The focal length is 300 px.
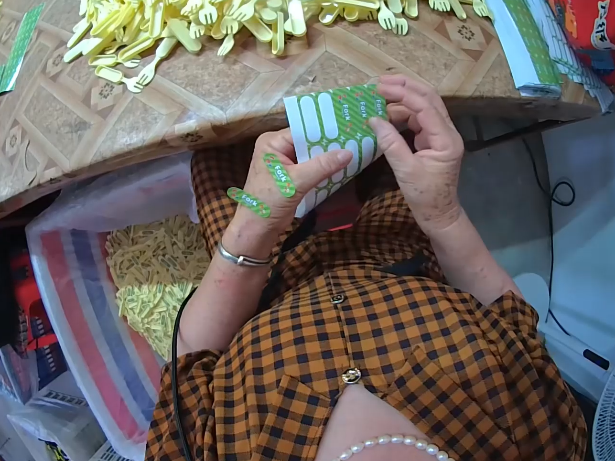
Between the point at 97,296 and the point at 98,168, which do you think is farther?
the point at 97,296

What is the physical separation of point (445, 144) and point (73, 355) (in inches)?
39.76

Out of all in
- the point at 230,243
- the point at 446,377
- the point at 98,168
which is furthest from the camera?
the point at 98,168

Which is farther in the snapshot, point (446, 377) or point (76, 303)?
point (76, 303)

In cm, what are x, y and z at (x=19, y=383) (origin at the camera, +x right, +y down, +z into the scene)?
(-132.7, 74.1, 73.2)

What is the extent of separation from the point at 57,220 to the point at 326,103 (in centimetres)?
78.1

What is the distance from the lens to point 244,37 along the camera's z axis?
325 mm

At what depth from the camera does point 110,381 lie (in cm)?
72.0

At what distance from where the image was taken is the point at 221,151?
0.475 m

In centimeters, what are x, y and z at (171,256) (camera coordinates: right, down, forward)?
(-47.6, 9.3, 96.3)

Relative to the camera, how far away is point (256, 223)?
268 mm

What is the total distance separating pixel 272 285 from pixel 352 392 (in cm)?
24.7

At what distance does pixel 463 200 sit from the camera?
1185 millimetres

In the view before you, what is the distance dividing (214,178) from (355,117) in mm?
311

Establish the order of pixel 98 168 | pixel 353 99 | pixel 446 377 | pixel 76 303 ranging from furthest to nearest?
1. pixel 76 303
2. pixel 98 168
3. pixel 353 99
4. pixel 446 377

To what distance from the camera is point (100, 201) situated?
590 millimetres

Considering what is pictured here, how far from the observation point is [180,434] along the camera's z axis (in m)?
0.183

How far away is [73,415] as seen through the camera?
36.03 inches

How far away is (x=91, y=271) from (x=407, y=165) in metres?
1.057

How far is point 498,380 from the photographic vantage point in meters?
0.164

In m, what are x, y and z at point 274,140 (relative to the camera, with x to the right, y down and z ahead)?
(-0.029, -0.083, 0.263)

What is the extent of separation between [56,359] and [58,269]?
3.144ft

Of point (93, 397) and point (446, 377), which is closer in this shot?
point (446, 377)
